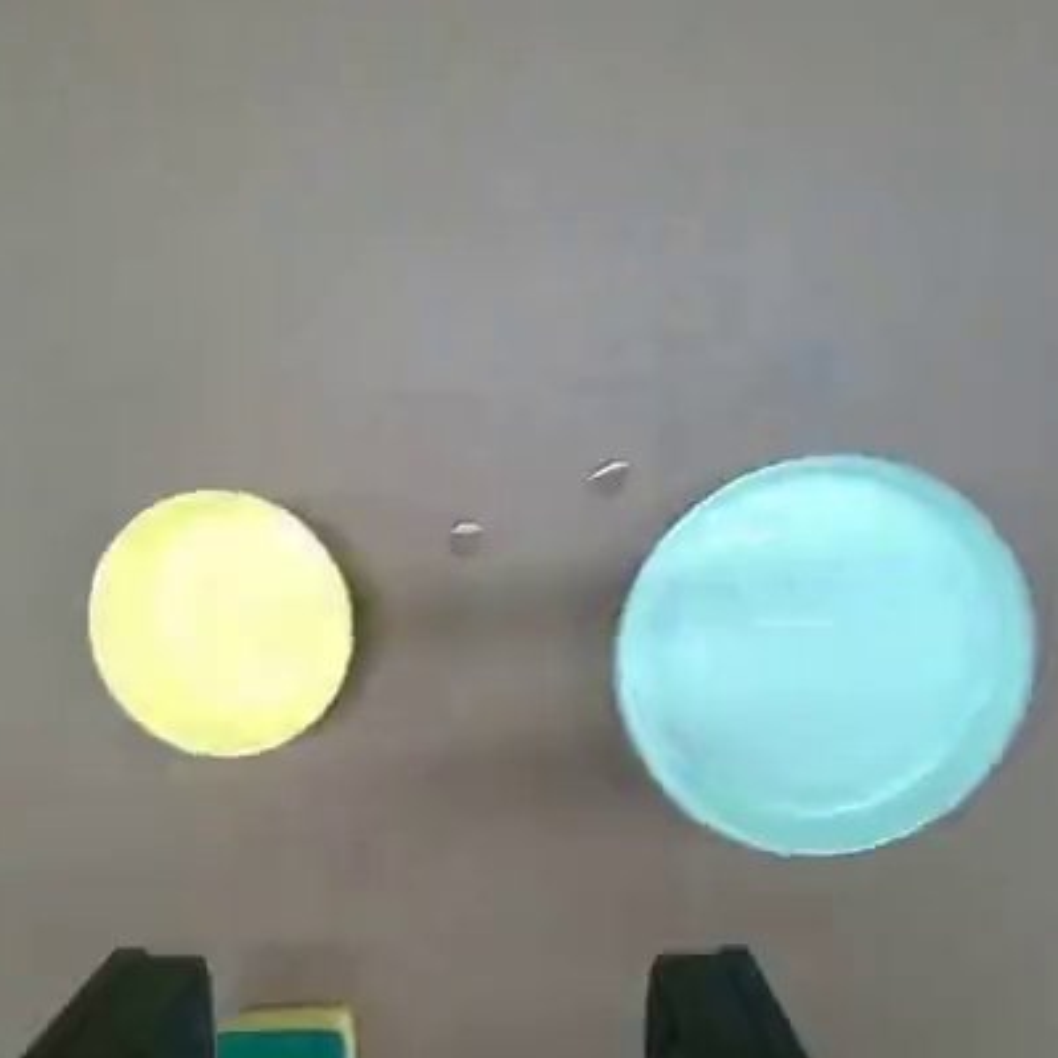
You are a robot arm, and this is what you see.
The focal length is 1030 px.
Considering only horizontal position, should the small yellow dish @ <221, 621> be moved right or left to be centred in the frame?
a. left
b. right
b. right

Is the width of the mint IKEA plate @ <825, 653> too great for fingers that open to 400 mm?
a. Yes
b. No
b. No

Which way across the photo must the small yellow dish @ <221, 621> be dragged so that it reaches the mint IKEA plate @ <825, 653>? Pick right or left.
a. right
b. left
a. right

